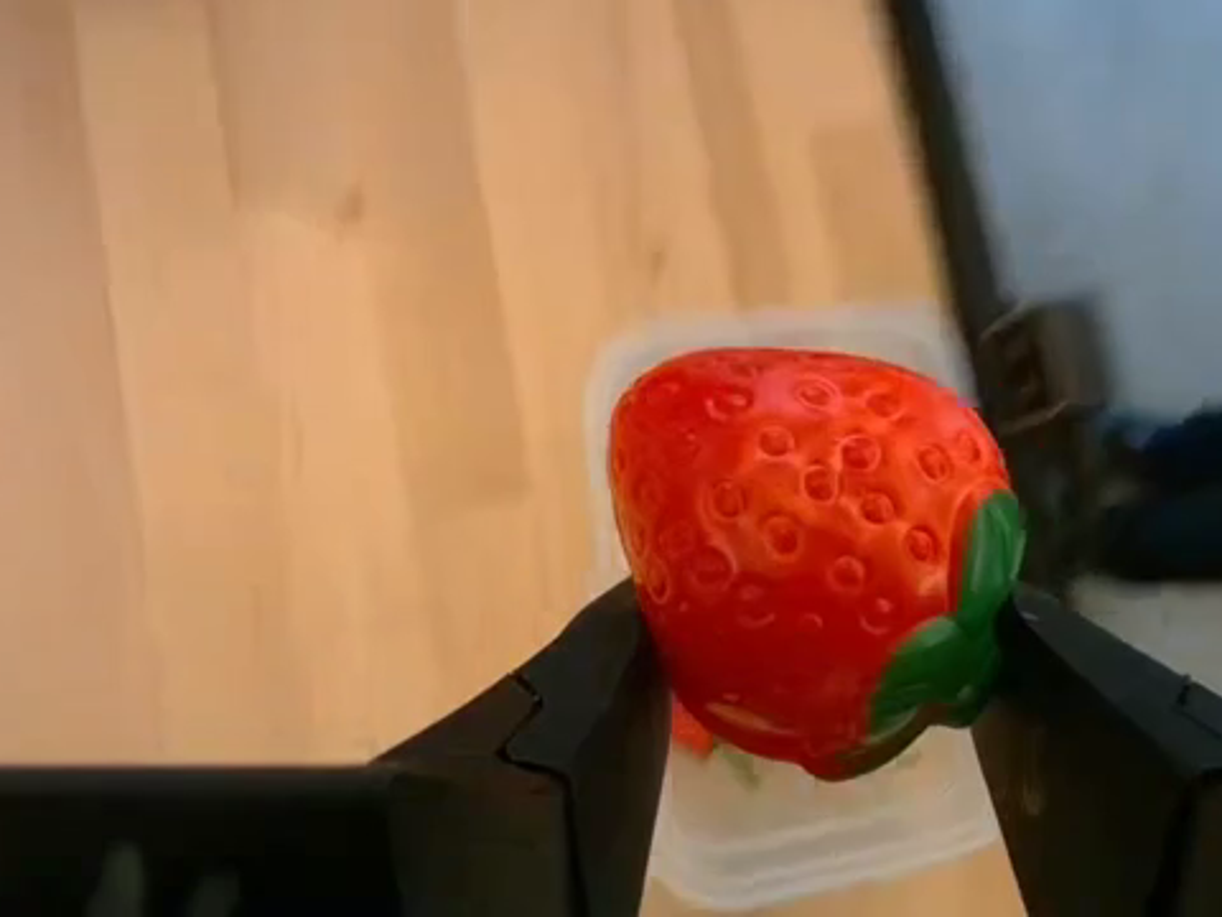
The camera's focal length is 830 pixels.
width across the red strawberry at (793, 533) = 4.1 cm
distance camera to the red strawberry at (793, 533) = 7.8 cm
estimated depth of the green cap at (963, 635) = 8.1 cm
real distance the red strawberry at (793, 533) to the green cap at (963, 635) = 2.0 cm
